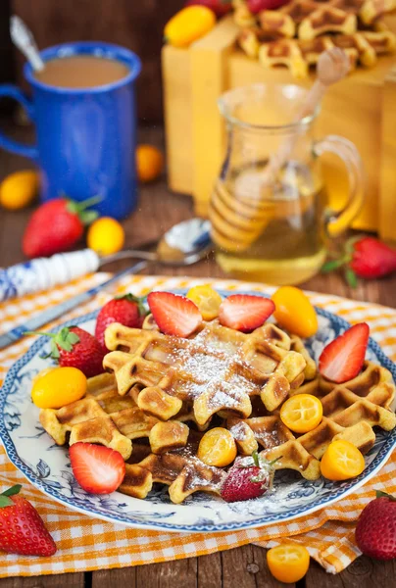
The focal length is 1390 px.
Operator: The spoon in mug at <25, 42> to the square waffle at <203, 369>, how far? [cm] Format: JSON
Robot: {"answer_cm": 32.3}
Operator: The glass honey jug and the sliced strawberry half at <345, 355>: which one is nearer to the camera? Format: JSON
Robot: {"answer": "sliced strawberry half"}
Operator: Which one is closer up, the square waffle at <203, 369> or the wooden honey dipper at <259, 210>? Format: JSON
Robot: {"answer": "square waffle"}
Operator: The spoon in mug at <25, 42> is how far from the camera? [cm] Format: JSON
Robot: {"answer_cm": 91.7}
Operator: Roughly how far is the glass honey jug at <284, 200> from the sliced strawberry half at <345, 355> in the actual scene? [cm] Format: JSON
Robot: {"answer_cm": 16.0}
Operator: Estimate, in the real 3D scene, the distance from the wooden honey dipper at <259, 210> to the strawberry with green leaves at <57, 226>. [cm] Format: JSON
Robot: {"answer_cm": 14.5}
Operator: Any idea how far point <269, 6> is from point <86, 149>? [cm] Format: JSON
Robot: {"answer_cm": 15.4}
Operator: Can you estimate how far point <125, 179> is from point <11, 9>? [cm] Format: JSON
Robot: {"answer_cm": 18.6}
